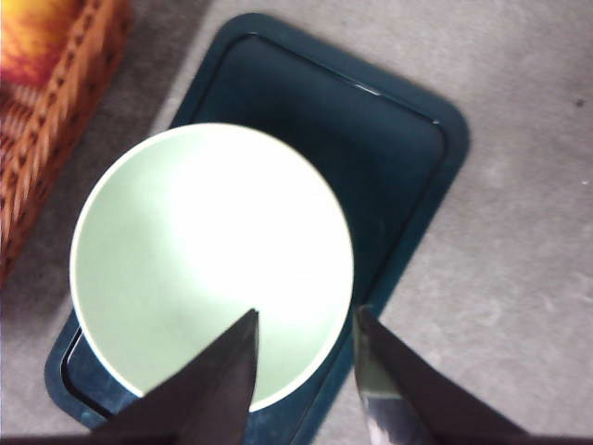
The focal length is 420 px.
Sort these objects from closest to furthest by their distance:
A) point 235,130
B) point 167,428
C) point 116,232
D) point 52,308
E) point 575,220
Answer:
point 167,428 → point 235,130 → point 116,232 → point 575,220 → point 52,308

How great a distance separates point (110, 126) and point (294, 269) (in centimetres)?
14.6

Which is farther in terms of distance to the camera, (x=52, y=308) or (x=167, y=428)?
(x=52, y=308)

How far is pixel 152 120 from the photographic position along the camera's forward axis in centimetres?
25.8

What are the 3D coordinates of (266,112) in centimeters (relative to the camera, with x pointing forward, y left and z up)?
(24.8, 2.3, 6.4)

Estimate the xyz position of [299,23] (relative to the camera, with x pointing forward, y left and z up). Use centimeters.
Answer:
(24.9, 0.3, 11.7)

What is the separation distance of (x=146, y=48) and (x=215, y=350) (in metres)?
0.226

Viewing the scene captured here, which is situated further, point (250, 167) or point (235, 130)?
point (250, 167)

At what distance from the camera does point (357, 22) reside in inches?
9.64

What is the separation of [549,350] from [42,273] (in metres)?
0.304

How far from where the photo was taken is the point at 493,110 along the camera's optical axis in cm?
23.5

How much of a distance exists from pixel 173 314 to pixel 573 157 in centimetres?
23.5

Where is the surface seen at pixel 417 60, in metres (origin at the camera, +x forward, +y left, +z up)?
(0.240, -0.064, 0.092)

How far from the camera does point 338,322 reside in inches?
7.16

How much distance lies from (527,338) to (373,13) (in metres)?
0.202

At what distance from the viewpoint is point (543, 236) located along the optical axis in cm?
23.0

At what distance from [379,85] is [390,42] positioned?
0.089ft

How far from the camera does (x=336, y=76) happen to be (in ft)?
0.797

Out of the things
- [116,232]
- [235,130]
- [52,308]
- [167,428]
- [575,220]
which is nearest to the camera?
[167,428]

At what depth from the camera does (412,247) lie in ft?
0.771

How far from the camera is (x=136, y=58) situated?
26.0 cm

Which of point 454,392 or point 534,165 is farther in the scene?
point 534,165

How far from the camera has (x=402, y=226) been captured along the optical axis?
23.6 cm
